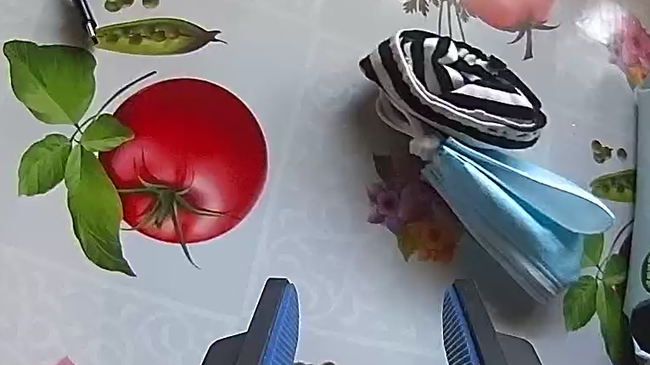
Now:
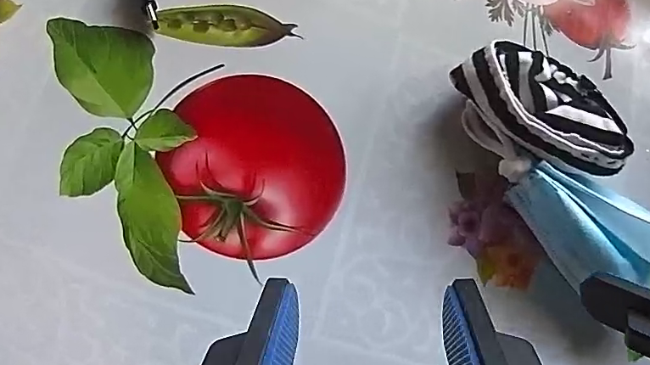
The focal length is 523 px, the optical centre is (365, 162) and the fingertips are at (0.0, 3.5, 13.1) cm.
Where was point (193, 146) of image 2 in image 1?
[131, 145]
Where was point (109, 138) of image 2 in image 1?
[58, 143]
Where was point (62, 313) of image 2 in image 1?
[24, 300]
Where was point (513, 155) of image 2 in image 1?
[422, 134]
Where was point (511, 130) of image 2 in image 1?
[416, 110]
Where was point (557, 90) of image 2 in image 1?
[464, 71]
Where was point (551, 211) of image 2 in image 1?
[462, 185]
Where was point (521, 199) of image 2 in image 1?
[435, 176]
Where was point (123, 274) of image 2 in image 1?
[74, 262]
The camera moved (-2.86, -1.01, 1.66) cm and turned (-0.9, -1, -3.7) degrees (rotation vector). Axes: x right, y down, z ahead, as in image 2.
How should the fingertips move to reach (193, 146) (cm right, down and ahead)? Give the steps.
Same point in image 1: (131, 145)
Lens distortion: too large to triangulate
Depth by eye: about 18.1 cm
Right of the camera: about -6.2 cm
Down from the camera: about -0.6 cm
From the fingertips = (right, down, depth) - fingertips = (-6.2, -0.6, 18.1) - (0.0, 3.5, 13.1) = (-6.2, -4.1, 5.0) cm
Would closing now pinch that exact spot? no
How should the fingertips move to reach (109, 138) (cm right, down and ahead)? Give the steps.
Same point in image 1: (58, 143)
Lens distortion: too large to triangulate
Depth by eye: about 17.3 cm
Right of the camera: about -9.3 cm
Down from the camera: about -0.8 cm
From the fingertips = (right, down, depth) - fingertips = (-9.3, -0.8, 17.3) - (0.0, 3.5, 13.1) = (-9.3, -4.3, 4.2) cm
Would closing now pinch that exact spot? no
